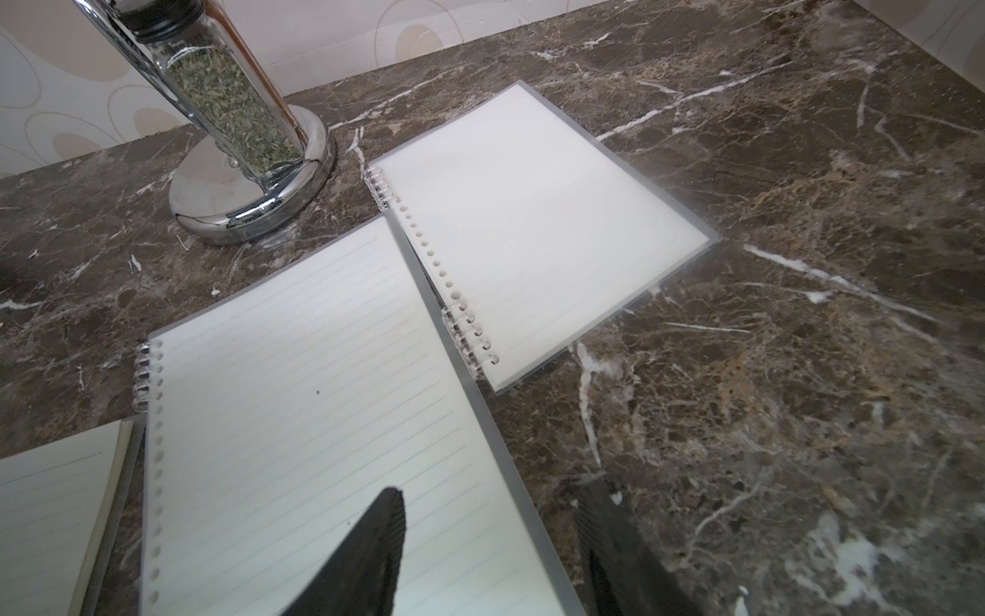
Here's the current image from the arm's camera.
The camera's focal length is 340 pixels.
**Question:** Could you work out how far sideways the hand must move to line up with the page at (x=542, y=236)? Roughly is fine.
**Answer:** 3 cm right.

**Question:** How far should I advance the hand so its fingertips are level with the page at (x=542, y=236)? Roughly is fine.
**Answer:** About 16 cm.

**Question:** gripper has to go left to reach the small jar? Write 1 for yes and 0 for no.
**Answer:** 1

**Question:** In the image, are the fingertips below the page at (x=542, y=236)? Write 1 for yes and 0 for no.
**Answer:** 1.

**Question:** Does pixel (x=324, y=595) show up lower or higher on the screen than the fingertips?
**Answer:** Lower.

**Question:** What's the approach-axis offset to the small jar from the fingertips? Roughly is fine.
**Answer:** About 18 cm.

